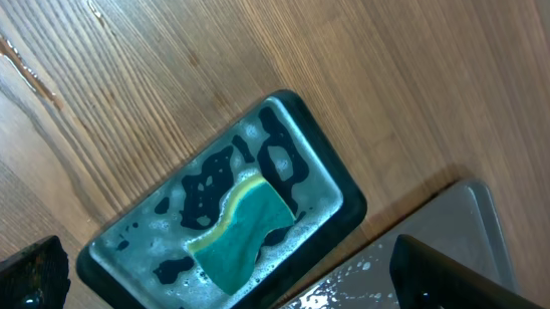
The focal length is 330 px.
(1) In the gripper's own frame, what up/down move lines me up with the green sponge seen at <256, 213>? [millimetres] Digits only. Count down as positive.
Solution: 166
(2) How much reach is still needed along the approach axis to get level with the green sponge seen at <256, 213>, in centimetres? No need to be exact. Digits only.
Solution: 22
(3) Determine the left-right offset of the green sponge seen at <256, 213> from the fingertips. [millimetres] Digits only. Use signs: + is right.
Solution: 30
